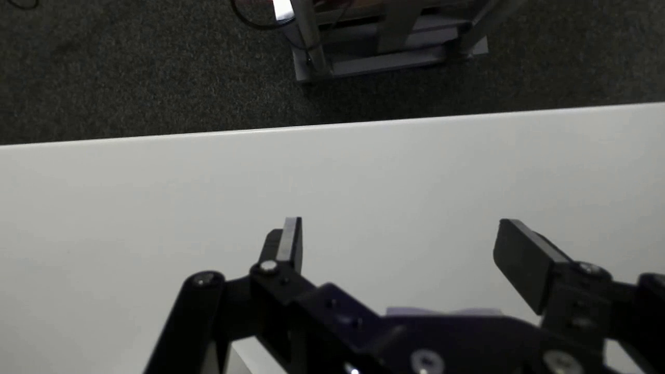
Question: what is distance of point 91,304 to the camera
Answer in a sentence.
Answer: The camera is 362 mm from point 91,304.

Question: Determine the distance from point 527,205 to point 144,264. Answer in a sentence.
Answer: I get 350 mm.

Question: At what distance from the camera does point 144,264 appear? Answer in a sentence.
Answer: It's roughly 356 mm from the lens.

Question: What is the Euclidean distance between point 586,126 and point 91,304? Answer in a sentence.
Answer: My estimate is 474 mm.

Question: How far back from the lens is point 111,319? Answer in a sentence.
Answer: I'd say 363 mm.

